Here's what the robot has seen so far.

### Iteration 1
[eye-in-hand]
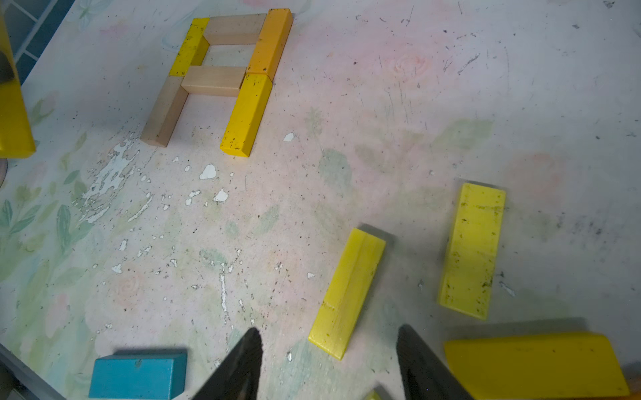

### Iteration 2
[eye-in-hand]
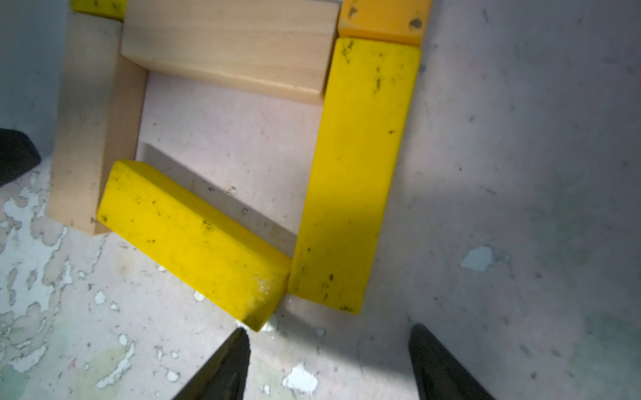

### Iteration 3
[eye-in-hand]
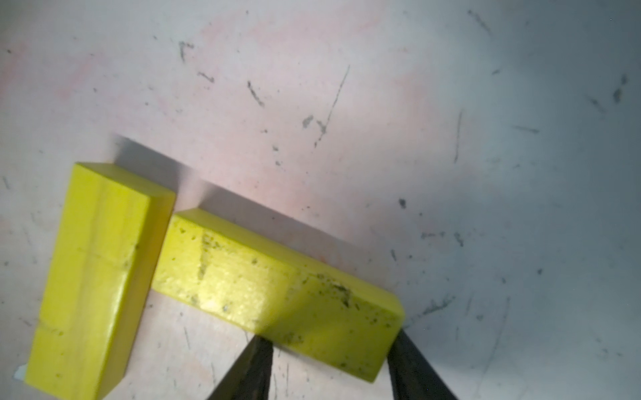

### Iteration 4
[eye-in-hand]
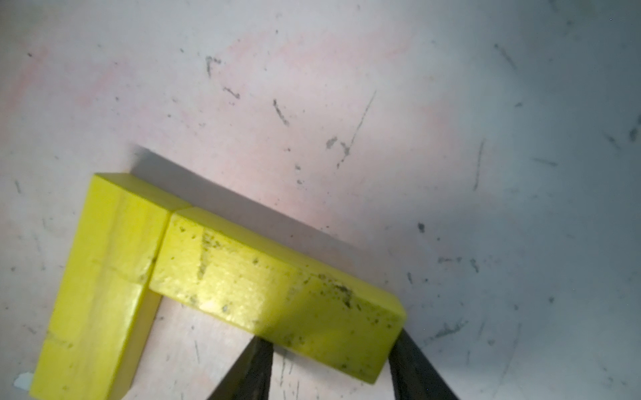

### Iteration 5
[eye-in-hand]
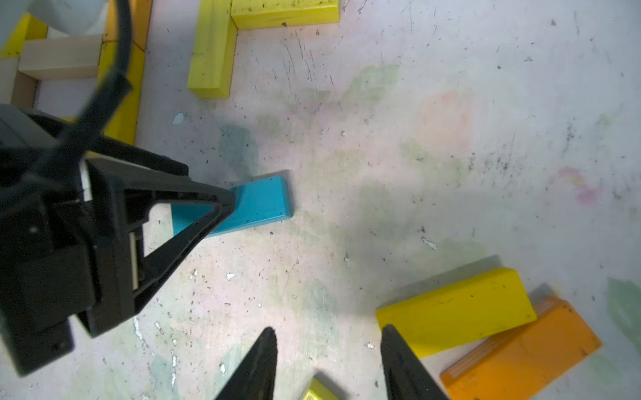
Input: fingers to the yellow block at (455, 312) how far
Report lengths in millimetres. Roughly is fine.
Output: About 95 millimeters
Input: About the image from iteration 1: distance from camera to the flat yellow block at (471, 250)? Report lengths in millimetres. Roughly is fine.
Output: About 165 millimeters
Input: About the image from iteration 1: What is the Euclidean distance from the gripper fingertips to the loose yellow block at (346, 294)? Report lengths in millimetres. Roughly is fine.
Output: About 84 millimeters
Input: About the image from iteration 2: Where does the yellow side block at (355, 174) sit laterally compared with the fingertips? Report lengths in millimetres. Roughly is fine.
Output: Right: 11 millimeters
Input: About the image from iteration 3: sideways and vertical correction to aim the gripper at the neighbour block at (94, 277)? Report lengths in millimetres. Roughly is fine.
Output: Left: 87 millimeters, up: 28 millimeters
